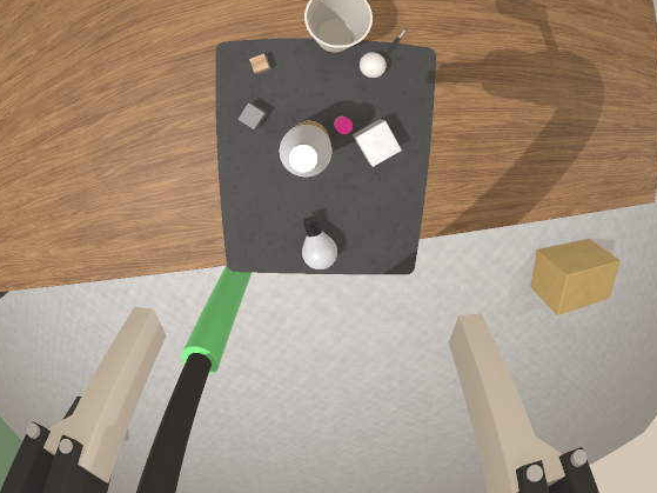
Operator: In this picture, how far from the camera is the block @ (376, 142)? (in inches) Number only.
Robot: 17.6
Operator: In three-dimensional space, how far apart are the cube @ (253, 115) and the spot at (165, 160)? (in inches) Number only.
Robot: 7.2
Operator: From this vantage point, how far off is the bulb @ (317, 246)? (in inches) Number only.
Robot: 20.2
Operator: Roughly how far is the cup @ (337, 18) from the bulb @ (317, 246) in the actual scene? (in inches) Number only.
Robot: 14.2
